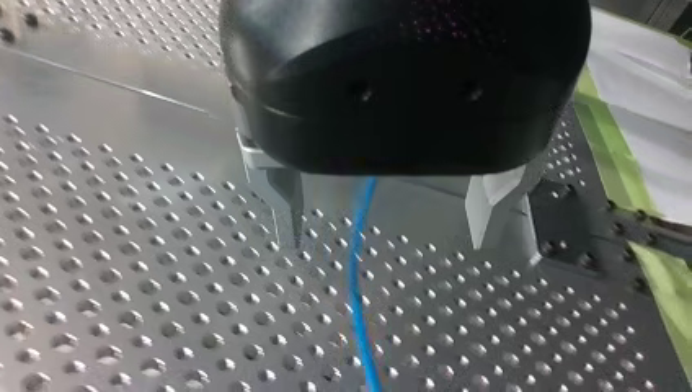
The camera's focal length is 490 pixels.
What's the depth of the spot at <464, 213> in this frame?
36.9 cm
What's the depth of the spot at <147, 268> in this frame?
26.0 cm
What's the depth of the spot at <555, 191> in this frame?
41.5 cm
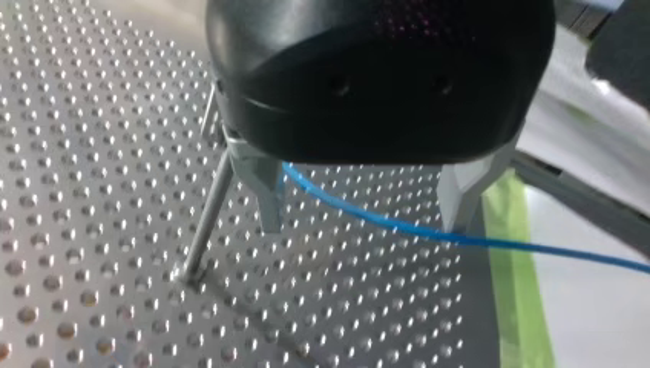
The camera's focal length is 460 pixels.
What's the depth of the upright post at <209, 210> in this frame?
24.5 cm
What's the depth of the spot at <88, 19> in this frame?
40.1 cm
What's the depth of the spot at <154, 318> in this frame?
25.8 cm
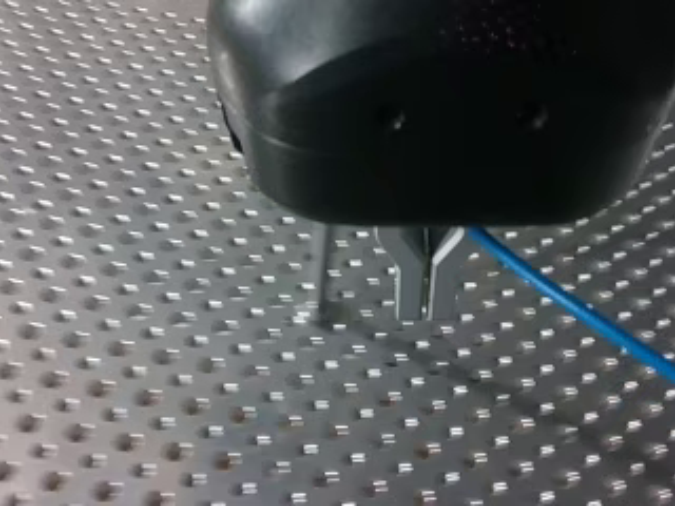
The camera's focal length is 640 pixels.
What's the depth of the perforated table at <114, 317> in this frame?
30.0 cm
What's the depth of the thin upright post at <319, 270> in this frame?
28.0 cm
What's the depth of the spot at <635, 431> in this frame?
27.9 cm
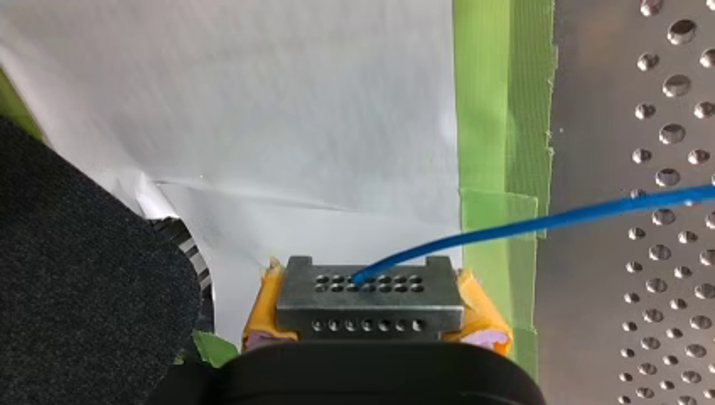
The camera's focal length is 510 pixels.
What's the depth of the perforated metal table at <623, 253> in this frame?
24.5 cm
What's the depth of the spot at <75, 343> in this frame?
39.5 cm
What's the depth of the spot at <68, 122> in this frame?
41.5 cm
